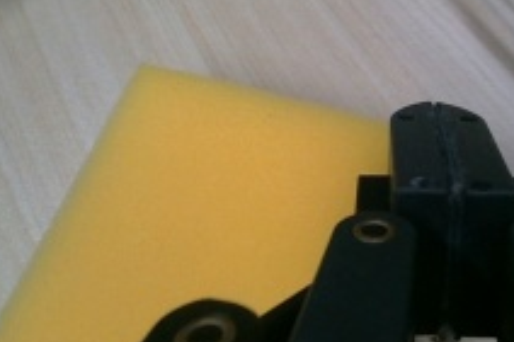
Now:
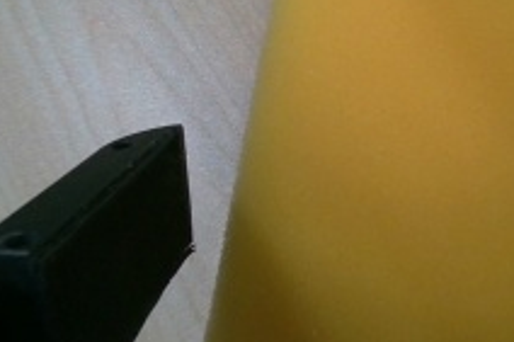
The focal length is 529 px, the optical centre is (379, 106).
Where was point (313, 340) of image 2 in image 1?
out of view
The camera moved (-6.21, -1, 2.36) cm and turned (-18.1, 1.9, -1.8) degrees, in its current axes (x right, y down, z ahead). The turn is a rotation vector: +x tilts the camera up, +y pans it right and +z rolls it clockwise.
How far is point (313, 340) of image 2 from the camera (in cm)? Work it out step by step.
Same point in image 1: out of view, so can't triangulate
Estimated depth ≈ 8.2 cm
